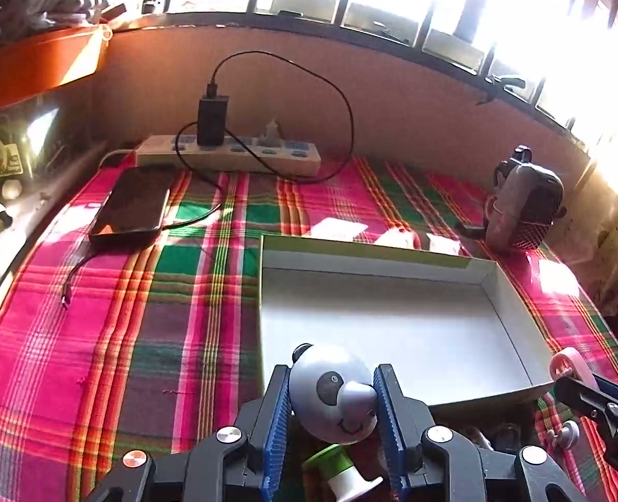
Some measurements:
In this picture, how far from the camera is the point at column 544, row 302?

Roughly 32.2 centimeters

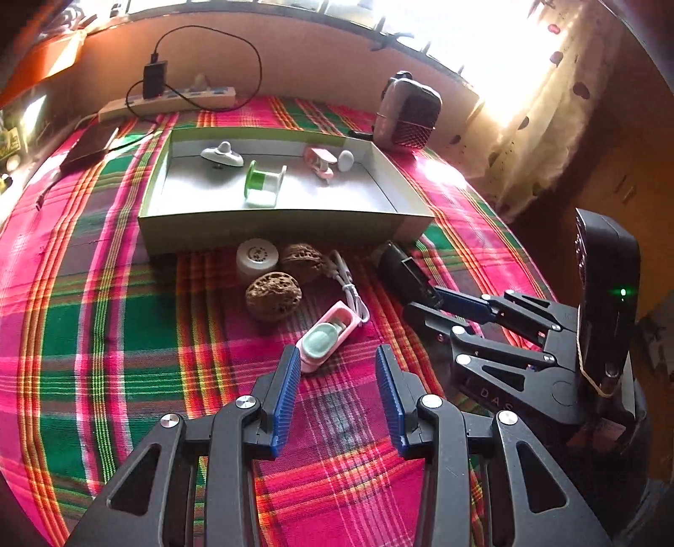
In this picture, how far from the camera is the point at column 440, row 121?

Roughly 60.9 centimeters

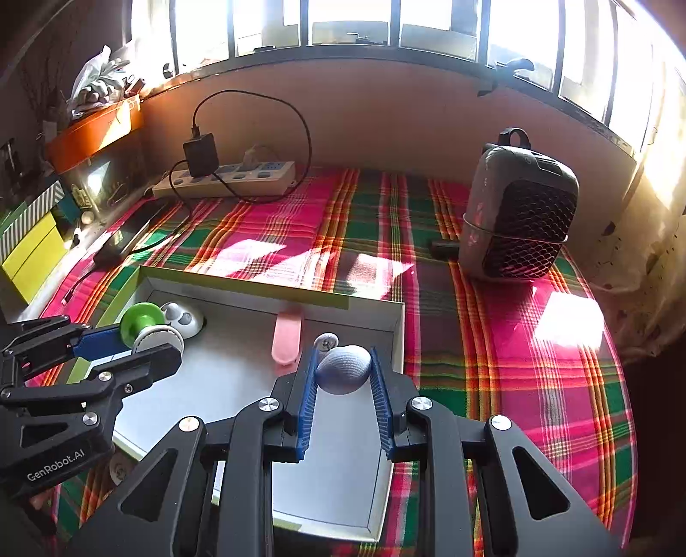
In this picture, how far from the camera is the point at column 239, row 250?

Roughly 26.0 centimeters

